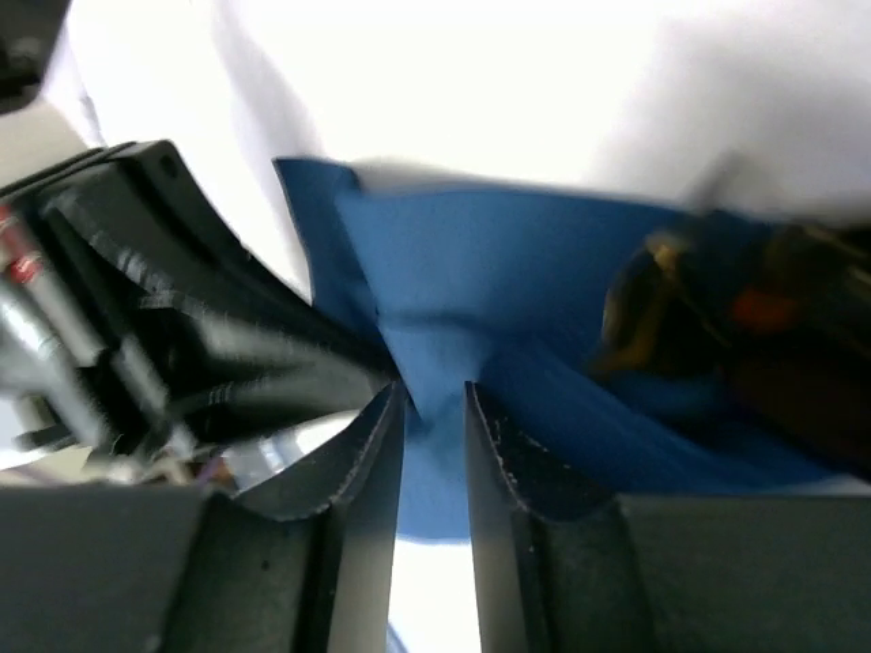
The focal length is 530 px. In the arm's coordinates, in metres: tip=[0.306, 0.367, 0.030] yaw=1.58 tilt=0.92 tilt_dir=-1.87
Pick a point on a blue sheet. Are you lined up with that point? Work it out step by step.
Blue sheet: at (479, 279)
Spot straight below the gripper: (456, 372)
Gap right in the picture ≈ 0.001 m
Gap up in the picture ≈ 0.029 m
Picture right, in the arm's axes = (cos(yaw), sin(yaw)) = (cos(1.58), sin(1.58)) = (-0.009, 1.000)
Picture up, in the arm's axes = (-sin(yaw), cos(yaw)) = (-1.000, -0.009)
Move = gap right × picture right + gap up × picture up = 0.001 × (-0.009, 1.000) + 0.029 × (-1.000, -0.009) = (-0.029, 0.001) m
Goal = tip + move = (0.306, 0.367) + (-0.029, 0.001) = (0.277, 0.368) m
Length of the move = √((-0.029)² + 0.001²) = 0.029 m
Lined up (within 0.02 m)? 0.029 ≥ 0.02, so no
